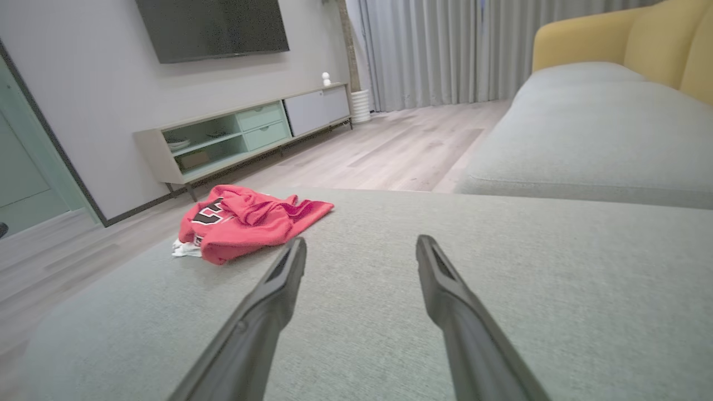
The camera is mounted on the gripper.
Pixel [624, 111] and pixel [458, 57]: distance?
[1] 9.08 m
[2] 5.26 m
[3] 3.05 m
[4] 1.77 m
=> [3]
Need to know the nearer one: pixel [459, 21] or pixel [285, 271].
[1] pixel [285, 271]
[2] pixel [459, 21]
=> [1]
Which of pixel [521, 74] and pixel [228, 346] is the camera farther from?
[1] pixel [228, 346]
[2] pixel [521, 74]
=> [2]
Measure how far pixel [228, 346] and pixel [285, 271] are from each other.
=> 0.03 m
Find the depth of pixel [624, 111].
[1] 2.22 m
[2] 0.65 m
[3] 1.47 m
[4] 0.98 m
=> [2]
